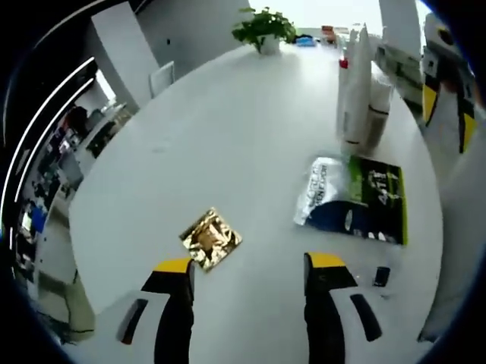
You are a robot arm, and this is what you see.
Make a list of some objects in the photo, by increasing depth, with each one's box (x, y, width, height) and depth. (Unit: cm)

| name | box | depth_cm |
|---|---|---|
| white plastic tube | [342, 25, 30, 127] | 12.8 |
| white plastic tube | [336, 56, 13, 83] | 13.5 |
| gold foil packet | [179, 208, 62, 63] | 18.8 |
| white chair | [149, 61, 26, 38] | 83.6 |

